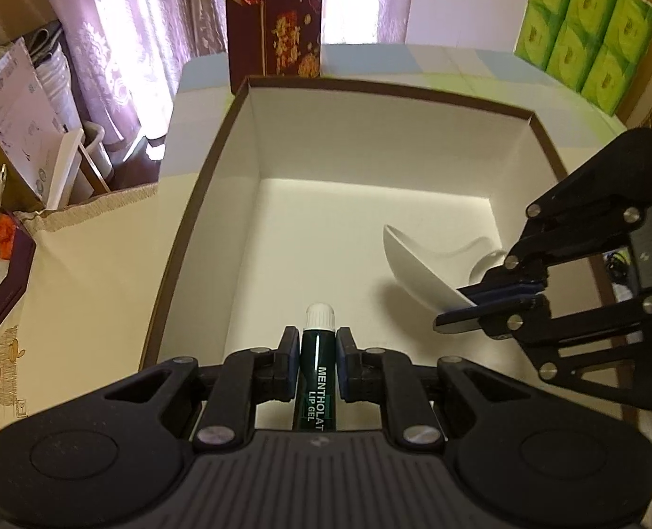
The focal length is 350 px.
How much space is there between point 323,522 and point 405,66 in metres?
0.575

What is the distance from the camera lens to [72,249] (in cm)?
60.9

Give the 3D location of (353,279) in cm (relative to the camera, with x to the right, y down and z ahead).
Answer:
(2.3, 1.2, 29.0)

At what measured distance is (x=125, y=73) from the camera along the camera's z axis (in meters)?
1.142

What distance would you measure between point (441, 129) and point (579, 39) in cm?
50.9

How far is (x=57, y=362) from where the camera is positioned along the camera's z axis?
0.488 m

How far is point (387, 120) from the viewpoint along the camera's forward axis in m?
0.274

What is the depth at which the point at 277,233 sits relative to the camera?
309 mm

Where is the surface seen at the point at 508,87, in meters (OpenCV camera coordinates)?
(0.309, -0.294, 0.478)

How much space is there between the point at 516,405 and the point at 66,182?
114.2 centimetres

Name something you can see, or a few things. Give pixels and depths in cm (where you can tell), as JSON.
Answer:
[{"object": "white spoon", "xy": [416, 261]}, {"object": "red gift box", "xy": [279, 26], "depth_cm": 31.2}, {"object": "brown-rimmed white box", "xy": [251, 82], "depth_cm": 24.9}, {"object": "dark green lip gel tube", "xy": [318, 374], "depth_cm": 12.5}]

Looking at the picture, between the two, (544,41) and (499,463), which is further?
(544,41)

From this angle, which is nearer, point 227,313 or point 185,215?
point 185,215

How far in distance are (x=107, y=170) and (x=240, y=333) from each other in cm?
140.5

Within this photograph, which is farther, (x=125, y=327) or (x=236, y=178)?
(x=125, y=327)

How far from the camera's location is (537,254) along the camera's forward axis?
15.2 cm

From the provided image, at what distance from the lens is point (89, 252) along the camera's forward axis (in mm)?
607

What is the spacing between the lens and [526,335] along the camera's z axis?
5.56 inches
